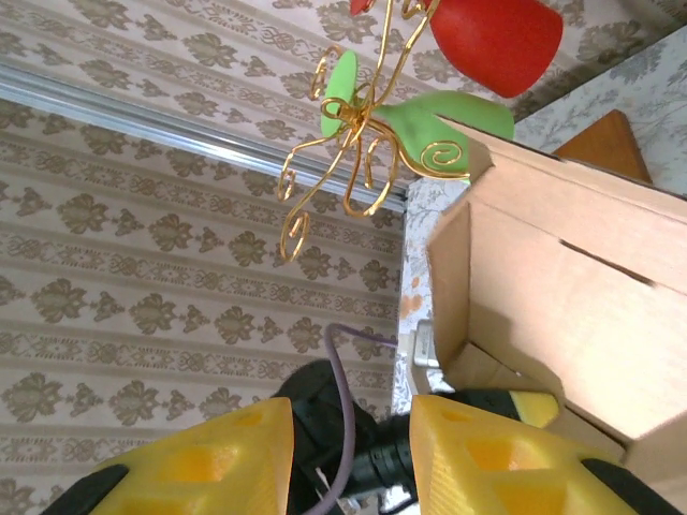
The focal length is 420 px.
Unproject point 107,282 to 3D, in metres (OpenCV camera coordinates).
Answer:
(-0.384, 0.041, 0.668)

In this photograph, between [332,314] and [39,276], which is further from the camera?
[332,314]

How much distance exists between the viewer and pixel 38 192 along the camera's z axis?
64.7 centimetres

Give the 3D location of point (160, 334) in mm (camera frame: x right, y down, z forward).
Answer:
(-308, 127, 689)

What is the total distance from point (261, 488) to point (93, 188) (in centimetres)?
75.3

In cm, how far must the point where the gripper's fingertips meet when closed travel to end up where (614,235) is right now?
13.9

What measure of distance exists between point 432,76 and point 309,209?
14.75 inches

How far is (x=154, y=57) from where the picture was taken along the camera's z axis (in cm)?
58.4

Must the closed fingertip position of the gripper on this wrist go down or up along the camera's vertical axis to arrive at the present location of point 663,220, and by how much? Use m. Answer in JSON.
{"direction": "up", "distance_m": 0.049}

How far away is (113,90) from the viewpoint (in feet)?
2.188

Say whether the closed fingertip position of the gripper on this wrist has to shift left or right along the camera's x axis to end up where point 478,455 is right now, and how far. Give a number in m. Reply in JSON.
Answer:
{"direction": "right", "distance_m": 0.021}

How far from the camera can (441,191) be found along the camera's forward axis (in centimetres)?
75.9

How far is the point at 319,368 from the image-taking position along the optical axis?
0.367 m

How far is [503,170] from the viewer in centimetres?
18.2

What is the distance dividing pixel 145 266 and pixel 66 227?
0.131m

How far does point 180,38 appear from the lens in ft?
1.788

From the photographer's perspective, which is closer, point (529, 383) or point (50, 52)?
point (529, 383)

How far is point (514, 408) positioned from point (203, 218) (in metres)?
0.610

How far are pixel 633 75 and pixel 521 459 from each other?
54.6 cm

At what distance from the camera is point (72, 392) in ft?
2.040

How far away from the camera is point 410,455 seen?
0.338 m

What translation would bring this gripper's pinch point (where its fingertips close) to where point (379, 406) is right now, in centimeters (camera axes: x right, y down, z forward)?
(6.4, 26.3, 74.5)

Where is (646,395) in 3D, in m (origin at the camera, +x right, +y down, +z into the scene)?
(0.175, 0.081, 0.241)

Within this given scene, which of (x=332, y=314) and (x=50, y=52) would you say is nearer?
(x=50, y=52)

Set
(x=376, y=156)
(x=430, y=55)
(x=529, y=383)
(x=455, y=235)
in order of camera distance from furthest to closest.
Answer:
(x=376, y=156), (x=430, y=55), (x=529, y=383), (x=455, y=235)

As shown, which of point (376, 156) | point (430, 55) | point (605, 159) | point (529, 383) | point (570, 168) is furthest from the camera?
point (376, 156)

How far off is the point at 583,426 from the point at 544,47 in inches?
12.25
